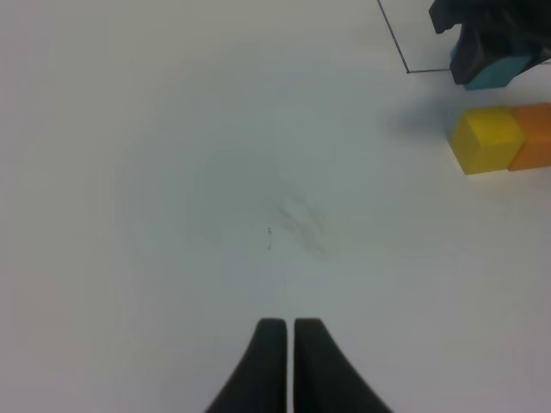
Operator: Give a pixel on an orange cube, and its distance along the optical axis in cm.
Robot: (535, 137), 38.0 centimeters
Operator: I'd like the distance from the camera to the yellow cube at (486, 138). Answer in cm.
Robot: 37.9 centimeters.
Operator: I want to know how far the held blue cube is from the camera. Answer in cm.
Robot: 34.8 centimeters.
